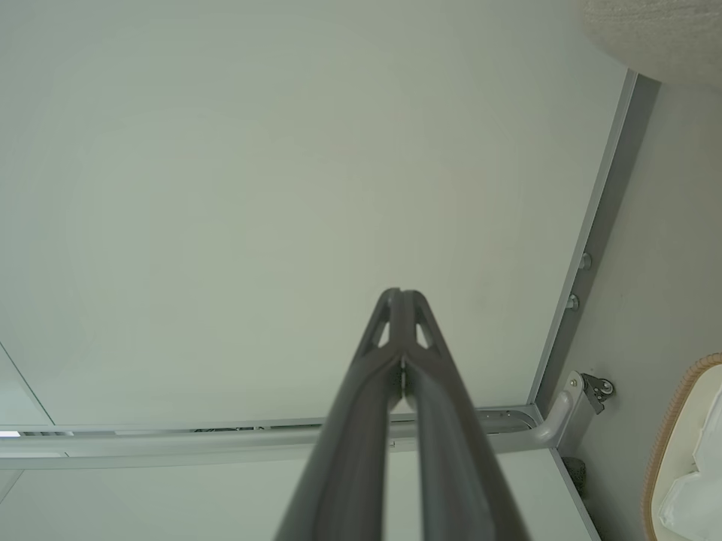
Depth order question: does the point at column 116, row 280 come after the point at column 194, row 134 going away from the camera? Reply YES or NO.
YES.
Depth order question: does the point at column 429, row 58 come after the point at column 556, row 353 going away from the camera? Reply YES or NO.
NO.
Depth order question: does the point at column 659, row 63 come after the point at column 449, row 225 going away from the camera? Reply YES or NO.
NO.
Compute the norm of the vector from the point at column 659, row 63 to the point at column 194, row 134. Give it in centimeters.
58.0 cm.
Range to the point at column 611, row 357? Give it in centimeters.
69.2 cm.
